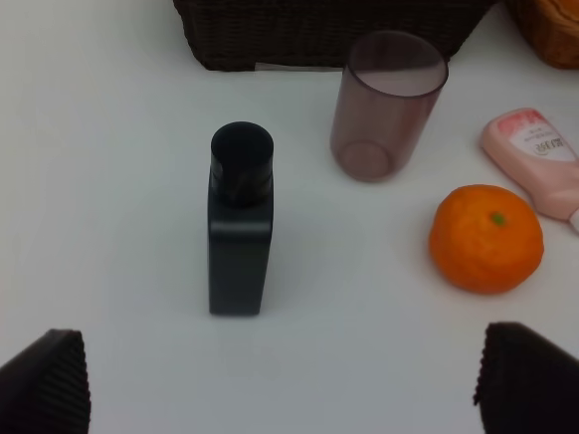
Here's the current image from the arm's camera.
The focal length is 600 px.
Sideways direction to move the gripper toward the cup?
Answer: Right
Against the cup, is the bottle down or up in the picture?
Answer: Down
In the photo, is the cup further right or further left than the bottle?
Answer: Right
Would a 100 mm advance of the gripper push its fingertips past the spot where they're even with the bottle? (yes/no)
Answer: No
